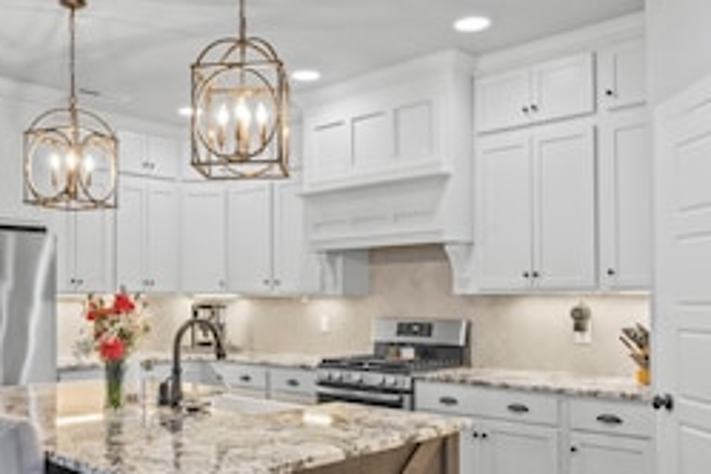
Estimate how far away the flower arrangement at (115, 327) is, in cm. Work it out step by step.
Edges: (117, 290), (117, 361)
Actual size ~ 26.3 cm
Size in the image = 361 - 290 = 71 px
Focal length ~ 760 px
Distance = focal length * actual size / size in the image = 760 * 26.3 / 71 = 281.5 cm
